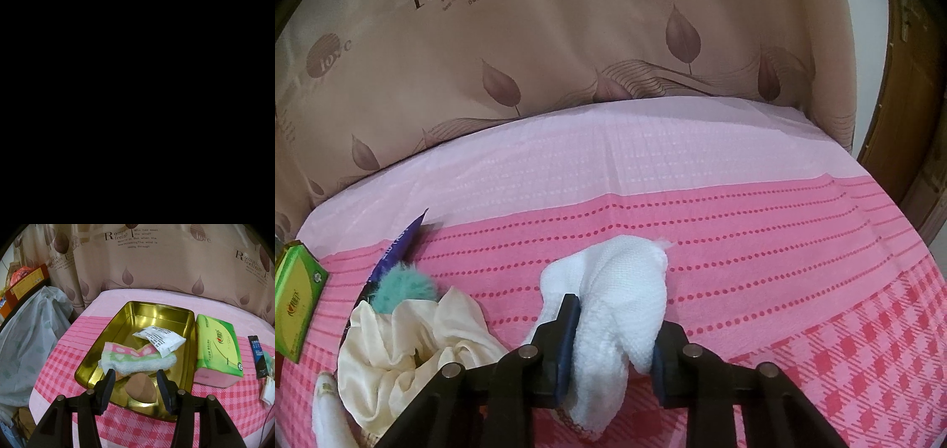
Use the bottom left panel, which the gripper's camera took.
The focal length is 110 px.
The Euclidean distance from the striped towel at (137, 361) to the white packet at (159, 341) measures 2 inches.
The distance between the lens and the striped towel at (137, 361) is 6 inches.
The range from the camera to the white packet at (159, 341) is 7 inches.
